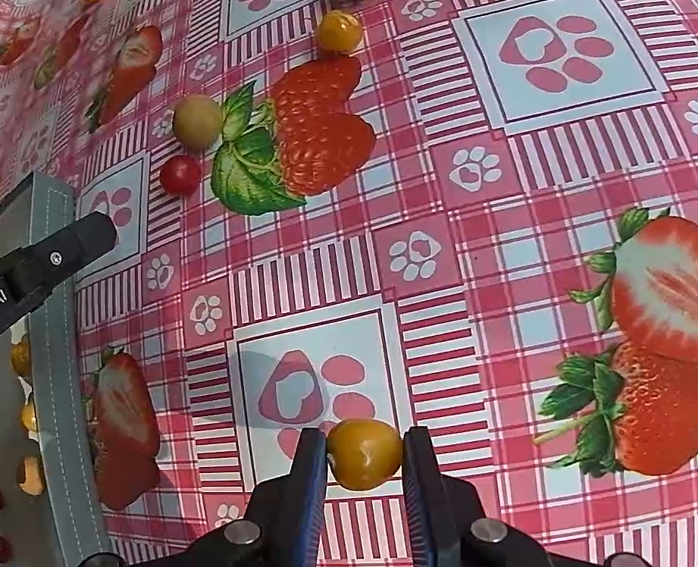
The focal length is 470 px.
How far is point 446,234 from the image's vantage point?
165 mm

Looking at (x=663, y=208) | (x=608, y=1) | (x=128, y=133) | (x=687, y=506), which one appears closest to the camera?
(x=687, y=506)

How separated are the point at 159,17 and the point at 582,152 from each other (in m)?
0.30

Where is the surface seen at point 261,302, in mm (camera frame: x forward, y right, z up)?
(192, -36, -7)

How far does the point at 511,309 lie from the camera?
0.494 feet

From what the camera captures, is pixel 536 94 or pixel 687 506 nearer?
pixel 687 506

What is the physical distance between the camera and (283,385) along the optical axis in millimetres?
179

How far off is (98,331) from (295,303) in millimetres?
132

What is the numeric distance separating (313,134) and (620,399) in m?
0.16

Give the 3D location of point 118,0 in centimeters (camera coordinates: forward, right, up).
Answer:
(33.6, -21.2, 26.7)

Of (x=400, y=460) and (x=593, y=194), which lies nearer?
(x=400, y=460)

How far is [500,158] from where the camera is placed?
16.3 centimetres

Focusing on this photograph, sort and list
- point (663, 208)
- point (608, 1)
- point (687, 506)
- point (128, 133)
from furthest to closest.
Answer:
point (128, 133) > point (608, 1) > point (663, 208) > point (687, 506)

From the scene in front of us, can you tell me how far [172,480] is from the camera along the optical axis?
0.19 meters

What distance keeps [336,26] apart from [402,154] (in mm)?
72

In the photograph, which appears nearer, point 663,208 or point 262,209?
point 663,208

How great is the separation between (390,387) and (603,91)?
141mm

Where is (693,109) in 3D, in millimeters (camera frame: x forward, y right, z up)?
(134, 130, 71)

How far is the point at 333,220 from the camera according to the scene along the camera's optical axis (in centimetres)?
18.7

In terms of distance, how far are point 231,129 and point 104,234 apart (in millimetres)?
84

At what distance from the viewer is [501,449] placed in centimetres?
14.2

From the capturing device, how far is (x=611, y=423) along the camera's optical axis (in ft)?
0.42

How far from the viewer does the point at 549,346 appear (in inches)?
5.64
